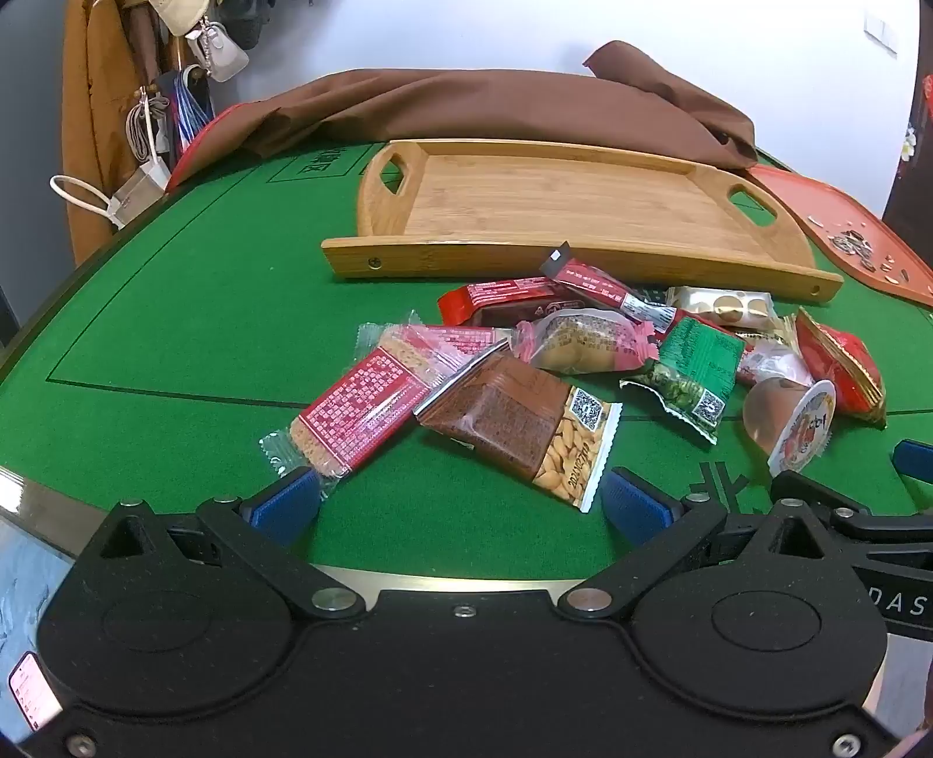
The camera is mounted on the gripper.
(1) In terms of distance to the camera, which is greater: the orange tray or the green pea packet at pixel (691, 377)?
Solution: The orange tray.
(2) Quick question, how long is the brown almond packet at pixel (539, 427)?
Solution: 6.9 cm.
